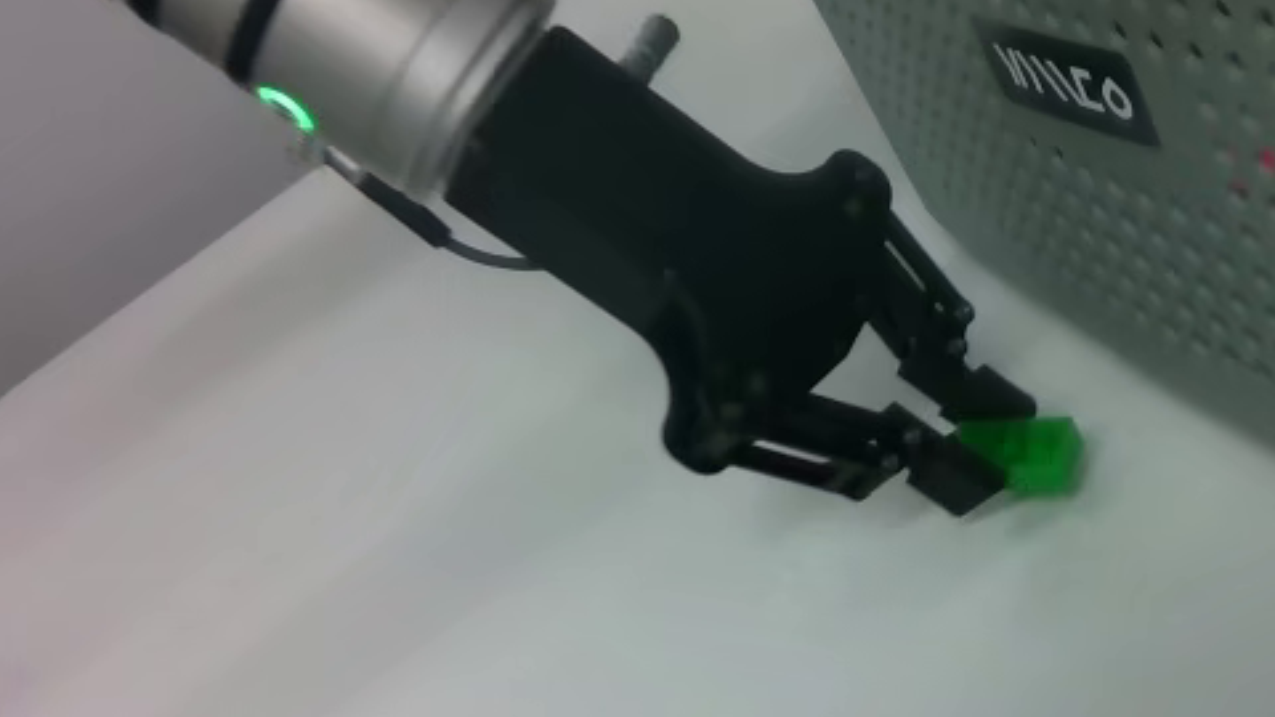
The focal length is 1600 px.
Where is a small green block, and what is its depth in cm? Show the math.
Pixel: (1037, 452)
Endpoints: (1020, 420), (1020, 492)
Size in pixels = 492 - 420 = 72 px
Actual size ≈ 1.8 cm
Distance = focal length · actual size / size in pixels = 1600 · 1.8 / 72 = 40.0 cm
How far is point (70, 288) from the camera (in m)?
0.784
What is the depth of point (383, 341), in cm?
59.3
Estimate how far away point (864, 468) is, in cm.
36.9
